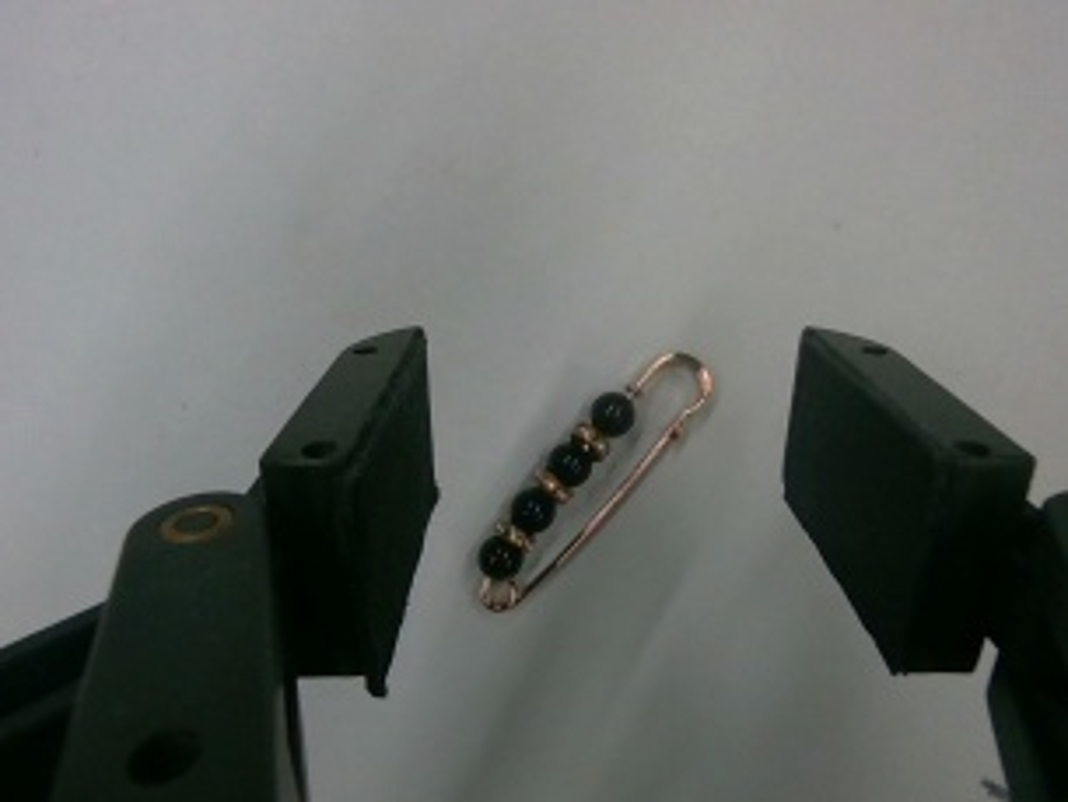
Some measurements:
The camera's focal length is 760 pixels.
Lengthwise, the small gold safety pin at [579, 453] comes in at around 6 centimetres.
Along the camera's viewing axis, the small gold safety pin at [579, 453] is 13 centimetres out.
